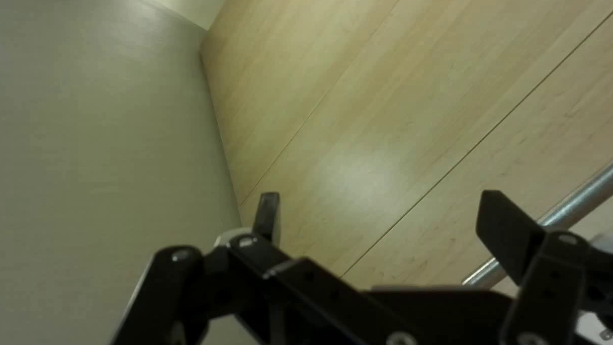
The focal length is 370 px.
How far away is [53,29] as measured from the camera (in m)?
1.181

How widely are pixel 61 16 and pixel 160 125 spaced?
0.527 m

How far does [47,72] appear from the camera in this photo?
1.029 metres

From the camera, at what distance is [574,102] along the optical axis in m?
0.484

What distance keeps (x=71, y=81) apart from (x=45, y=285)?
657mm

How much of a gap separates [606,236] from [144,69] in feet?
4.678

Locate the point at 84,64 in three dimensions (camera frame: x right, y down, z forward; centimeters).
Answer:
(-69.4, -33.9, 116.6)

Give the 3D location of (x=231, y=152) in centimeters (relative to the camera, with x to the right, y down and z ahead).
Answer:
(-25.7, -6.9, 127.4)

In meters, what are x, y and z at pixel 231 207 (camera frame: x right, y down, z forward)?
(-0.230, 0.107, 1.131)

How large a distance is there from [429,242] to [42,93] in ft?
3.297

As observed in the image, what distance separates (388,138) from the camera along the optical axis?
72.4 centimetres

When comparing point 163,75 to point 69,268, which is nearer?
point 69,268

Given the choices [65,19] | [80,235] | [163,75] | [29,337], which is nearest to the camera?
[29,337]

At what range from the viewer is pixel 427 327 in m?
0.084

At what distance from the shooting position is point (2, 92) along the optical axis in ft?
2.897

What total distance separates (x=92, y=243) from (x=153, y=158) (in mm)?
353

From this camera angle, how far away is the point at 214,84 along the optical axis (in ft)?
5.369

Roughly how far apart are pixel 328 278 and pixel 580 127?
0.521m

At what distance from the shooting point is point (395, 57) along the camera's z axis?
0.785 meters

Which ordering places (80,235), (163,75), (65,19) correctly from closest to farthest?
(80,235) → (65,19) → (163,75)

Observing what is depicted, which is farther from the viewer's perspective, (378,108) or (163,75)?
(163,75)

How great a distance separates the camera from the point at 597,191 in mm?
433

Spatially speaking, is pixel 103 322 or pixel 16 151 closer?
pixel 103 322
